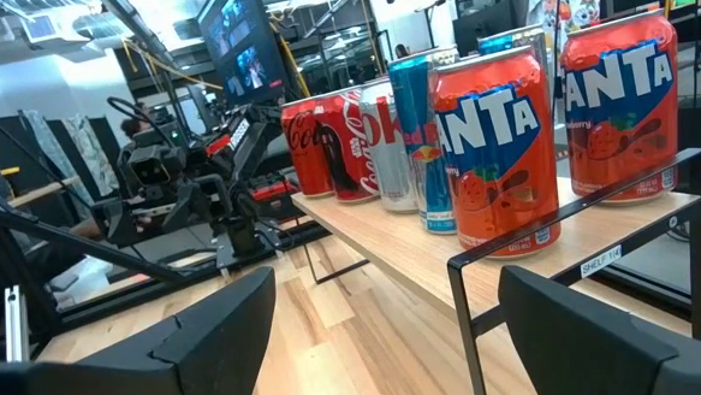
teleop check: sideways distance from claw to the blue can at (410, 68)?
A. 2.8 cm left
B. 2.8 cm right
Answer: B.
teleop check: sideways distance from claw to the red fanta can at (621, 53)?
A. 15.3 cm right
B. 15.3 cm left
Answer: A.
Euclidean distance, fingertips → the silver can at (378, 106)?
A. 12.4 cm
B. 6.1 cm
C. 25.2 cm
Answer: C.
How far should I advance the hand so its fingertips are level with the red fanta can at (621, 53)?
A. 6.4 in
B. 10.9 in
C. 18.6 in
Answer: A.
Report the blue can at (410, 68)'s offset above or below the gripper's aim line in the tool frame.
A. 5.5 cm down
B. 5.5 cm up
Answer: B.
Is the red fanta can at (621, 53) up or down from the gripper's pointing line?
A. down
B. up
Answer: B.
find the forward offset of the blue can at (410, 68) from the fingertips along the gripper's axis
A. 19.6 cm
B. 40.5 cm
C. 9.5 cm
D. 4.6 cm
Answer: A.
